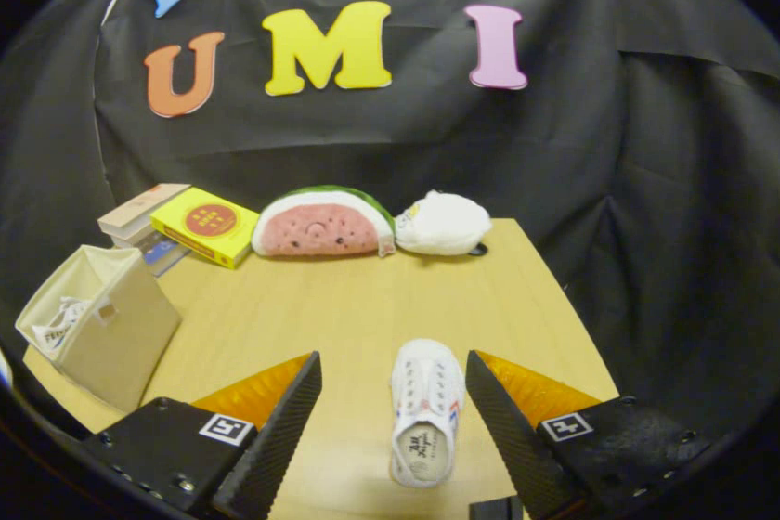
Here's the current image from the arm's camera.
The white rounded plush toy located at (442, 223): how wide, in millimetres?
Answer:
195 millimetres wide.
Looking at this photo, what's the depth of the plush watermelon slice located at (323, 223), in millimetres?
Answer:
566 millimetres or so.
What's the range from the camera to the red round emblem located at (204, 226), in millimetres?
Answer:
Its depth is about 581 millimetres.
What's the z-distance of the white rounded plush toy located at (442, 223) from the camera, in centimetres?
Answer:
Its depth is about 55.4 centimetres.
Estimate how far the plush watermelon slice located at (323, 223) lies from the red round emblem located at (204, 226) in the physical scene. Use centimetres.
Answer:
Looks like 30.2 centimetres.
